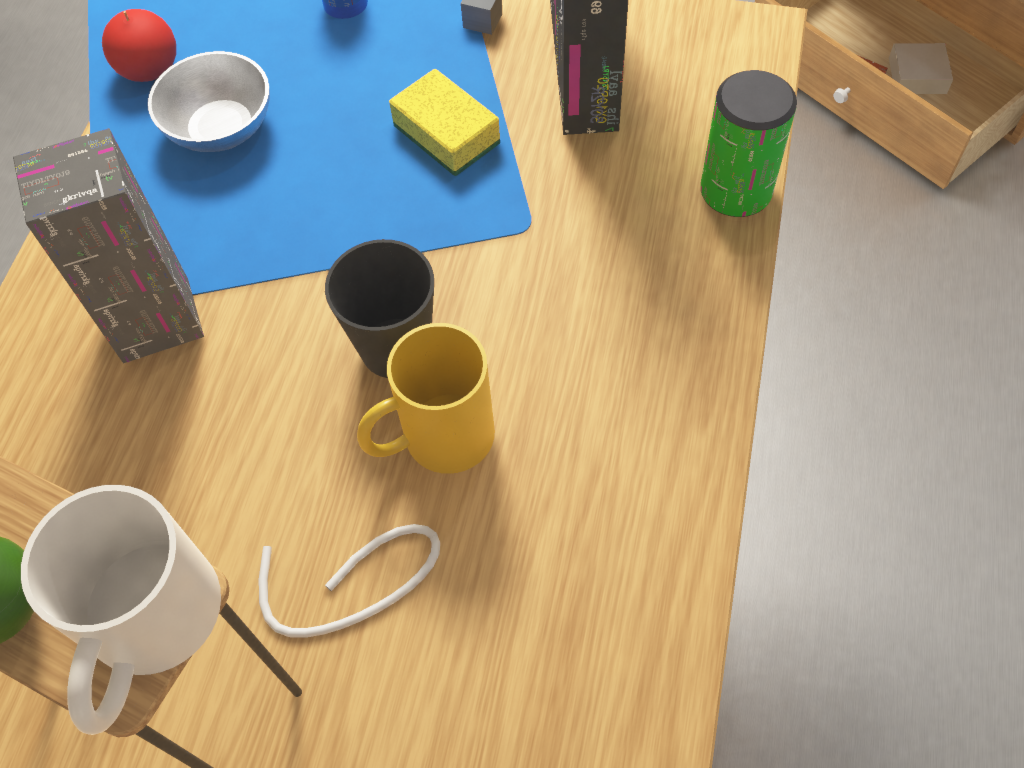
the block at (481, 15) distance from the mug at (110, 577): 72.5 cm.
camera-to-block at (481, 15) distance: 108.3 cm.
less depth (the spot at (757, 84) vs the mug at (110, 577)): The mug at (110, 577).
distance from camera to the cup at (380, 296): 91.0 cm.
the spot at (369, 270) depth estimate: 88.2 cm.
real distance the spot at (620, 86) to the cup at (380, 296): 29.6 cm.
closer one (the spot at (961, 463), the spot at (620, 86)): The spot at (620, 86).
